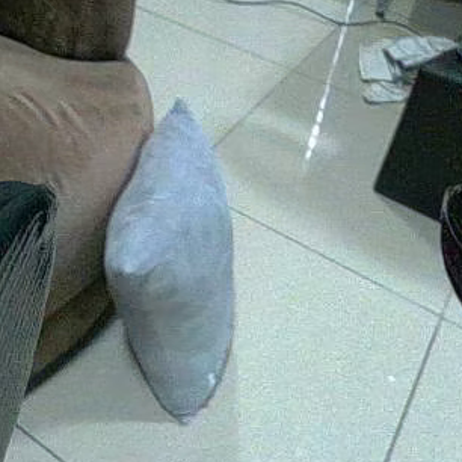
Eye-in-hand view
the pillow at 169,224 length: 420 mm.
